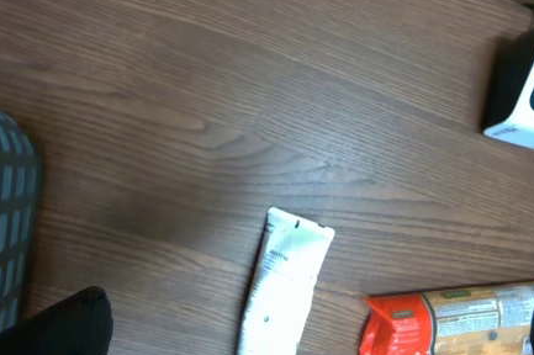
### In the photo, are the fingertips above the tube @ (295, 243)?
No.

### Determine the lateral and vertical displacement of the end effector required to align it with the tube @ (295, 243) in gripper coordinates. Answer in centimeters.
Go 2 centimeters to the left and 17 centimeters down.

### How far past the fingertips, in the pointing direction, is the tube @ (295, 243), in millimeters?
249 millimeters in the pointing direction.

